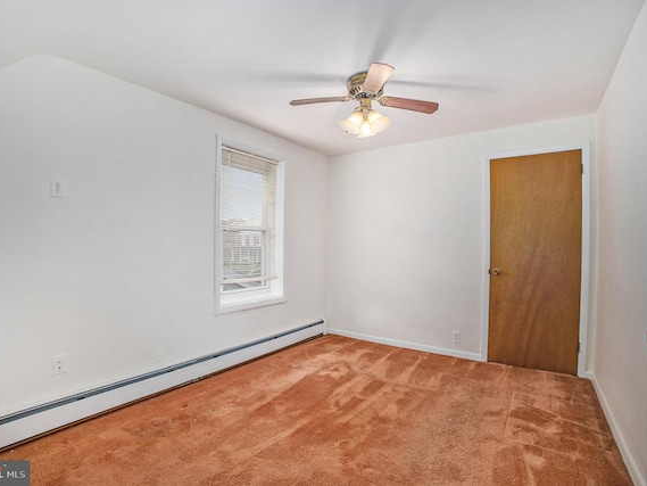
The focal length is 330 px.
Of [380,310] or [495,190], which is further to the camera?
[380,310]

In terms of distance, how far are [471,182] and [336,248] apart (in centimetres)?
181

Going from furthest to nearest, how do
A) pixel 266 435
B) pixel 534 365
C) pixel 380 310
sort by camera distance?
pixel 380 310 > pixel 534 365 > pixel 266 435

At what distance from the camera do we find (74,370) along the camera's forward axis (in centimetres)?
211

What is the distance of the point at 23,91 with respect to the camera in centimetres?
191

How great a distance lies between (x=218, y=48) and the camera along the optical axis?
1.94 m

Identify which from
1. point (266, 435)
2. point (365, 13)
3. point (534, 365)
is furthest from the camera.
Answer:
point (534, 365)

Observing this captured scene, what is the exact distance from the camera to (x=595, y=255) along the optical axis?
2947mm

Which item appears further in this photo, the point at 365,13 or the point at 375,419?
the point at 375,419

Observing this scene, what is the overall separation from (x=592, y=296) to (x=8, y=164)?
4.45m

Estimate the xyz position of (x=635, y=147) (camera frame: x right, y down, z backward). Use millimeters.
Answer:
(1648, -506, -1789)

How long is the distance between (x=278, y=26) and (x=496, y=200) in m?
2.67

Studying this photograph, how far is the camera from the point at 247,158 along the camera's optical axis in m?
3.43

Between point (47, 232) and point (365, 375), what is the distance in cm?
267

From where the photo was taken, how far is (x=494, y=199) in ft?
11.1

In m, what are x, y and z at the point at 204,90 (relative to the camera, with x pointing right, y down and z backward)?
(-0.92, -1.17, -2.51)

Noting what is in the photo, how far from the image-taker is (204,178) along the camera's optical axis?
9.51 ft

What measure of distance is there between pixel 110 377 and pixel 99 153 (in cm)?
158

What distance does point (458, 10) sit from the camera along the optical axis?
1.63 metres

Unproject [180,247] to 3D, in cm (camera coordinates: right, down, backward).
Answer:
(-121, 4, -273)

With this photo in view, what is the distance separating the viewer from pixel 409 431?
211 cm

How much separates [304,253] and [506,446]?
2.73 m

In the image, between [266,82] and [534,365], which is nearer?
[266,82]
